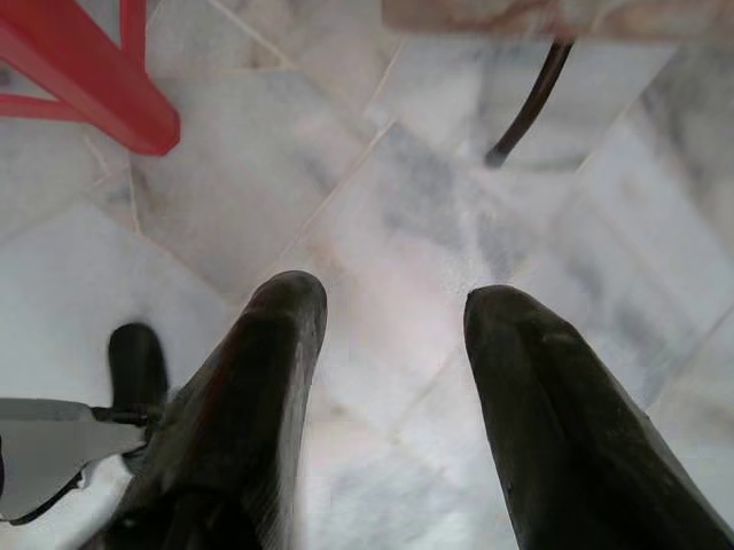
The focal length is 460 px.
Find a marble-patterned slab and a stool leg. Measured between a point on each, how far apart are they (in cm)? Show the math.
Marble-patterned slab: at (266, 148), depth ≈ 64.4 cm
Stool leg: at (52, 40), depth ≈ 39.4 cm
Difference in the image plane ≈ 13.2 cm
Depth difference = 64.4 − 39.4 = 25.0 cm
Distance = √(difference in the image plane² + depth difference²) = √(13.2² + 25.0²) = 28.3 cm
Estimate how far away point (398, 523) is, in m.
0.655
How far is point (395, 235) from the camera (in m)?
0.659
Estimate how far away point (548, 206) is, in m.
0.677
